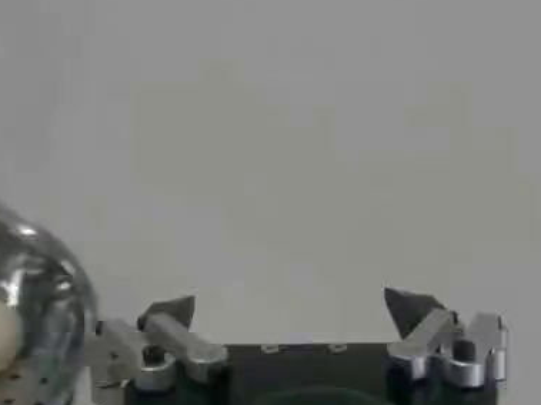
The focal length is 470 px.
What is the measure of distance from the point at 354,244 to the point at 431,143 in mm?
116

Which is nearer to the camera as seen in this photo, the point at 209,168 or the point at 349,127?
the point at 349,127

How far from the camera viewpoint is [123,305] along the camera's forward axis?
62.7 centimetres

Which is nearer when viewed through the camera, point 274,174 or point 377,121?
point 377,121

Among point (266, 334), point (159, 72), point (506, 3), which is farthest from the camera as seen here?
point (159, 72)

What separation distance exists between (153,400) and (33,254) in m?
0.349

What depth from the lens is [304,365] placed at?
0.419ft

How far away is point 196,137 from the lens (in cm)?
53.8

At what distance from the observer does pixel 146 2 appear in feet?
1.862

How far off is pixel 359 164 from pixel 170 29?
0.948 feet

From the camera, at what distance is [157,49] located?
561 millimetres

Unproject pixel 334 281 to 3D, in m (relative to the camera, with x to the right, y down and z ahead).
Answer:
(0.062, 0.076, 0.454)

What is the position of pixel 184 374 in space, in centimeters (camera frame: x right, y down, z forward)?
(-2.3, 4.7, 12.8)

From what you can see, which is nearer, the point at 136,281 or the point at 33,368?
the point at 33,368

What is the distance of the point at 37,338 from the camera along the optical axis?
1.272ft

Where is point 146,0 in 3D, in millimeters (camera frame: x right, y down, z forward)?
(-154, -249, 567)

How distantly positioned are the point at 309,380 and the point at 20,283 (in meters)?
0.378

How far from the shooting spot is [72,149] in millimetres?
669

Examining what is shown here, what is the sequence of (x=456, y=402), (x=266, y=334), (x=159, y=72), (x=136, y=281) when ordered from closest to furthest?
1. (x=456, y=402)
2. (x=266, y=334)
3. (x=159, y=72)
4. (x=136, y=281)

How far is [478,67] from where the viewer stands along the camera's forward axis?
36.7 centimetres

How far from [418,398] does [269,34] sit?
1.370 ft

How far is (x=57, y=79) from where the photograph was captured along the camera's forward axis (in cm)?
67.8

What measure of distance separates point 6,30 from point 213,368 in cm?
81.7
